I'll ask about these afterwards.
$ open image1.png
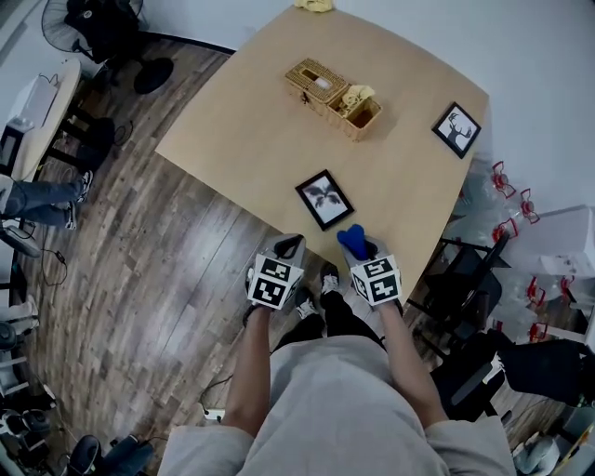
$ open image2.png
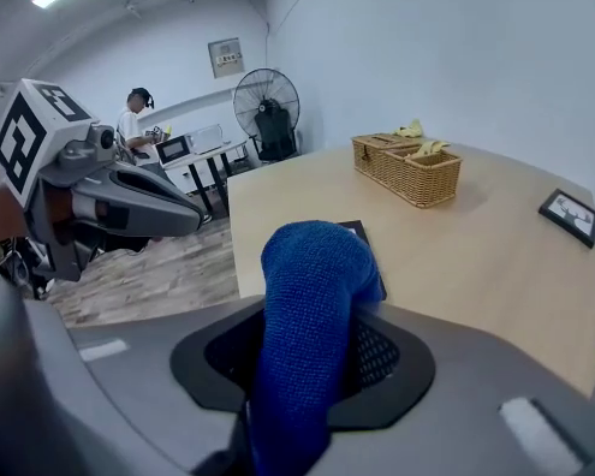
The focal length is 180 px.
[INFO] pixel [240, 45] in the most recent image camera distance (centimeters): 179.2
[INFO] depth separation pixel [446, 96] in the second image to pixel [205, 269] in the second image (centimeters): 93.9
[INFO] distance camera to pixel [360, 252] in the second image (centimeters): 9.5
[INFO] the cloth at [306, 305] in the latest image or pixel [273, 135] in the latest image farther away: pixel [273, 135] in the latest image
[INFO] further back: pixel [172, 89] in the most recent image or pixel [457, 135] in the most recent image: pixel [172, 89] in the most recent image
